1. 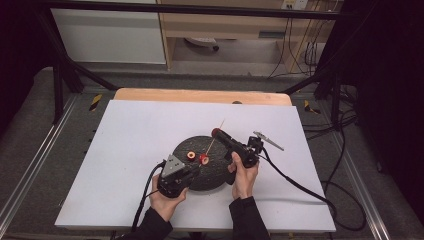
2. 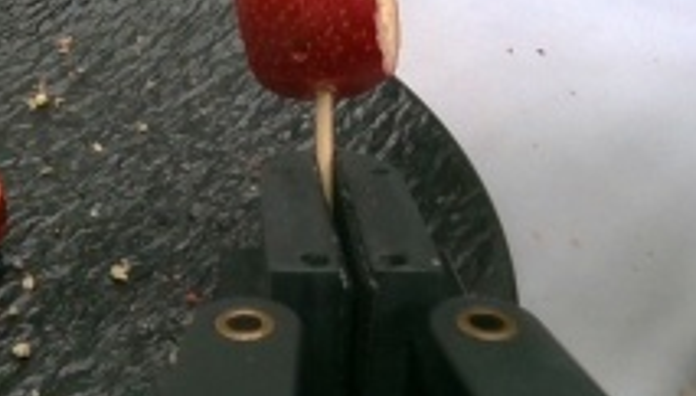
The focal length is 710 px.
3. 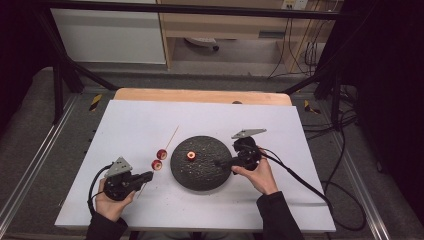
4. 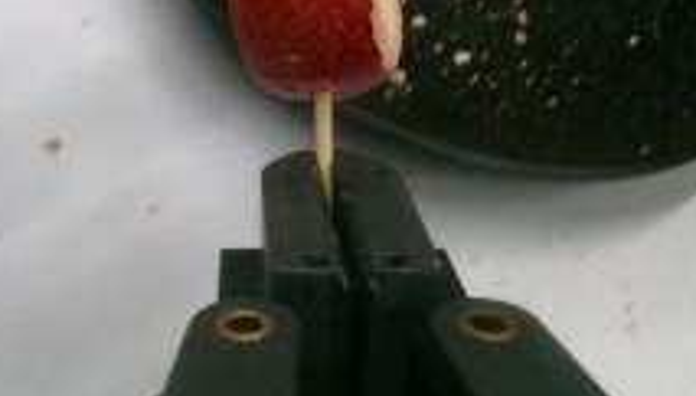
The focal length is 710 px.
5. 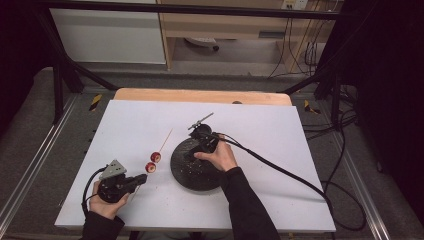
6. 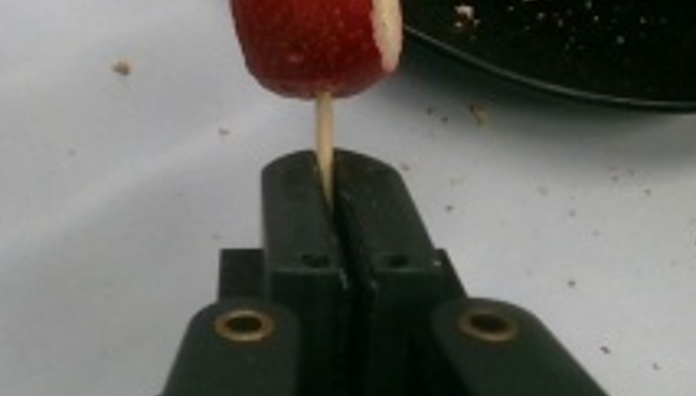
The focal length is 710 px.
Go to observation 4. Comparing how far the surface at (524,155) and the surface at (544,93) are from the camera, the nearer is the surface at (524,155).
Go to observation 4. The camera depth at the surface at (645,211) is 219 millimetres.
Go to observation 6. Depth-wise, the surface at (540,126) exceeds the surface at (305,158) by 97 millimetres.
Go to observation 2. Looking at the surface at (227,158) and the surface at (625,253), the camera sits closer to the surface at (227,158).
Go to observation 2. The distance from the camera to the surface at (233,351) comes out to 66 millimetres.
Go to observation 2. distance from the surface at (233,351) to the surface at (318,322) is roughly 14 millimetres
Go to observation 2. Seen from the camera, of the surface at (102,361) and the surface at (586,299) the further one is the surface at (586,299).
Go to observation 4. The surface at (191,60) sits 204 millimetres from the camera.
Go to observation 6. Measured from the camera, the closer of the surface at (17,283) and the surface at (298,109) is the surface at (17,283).
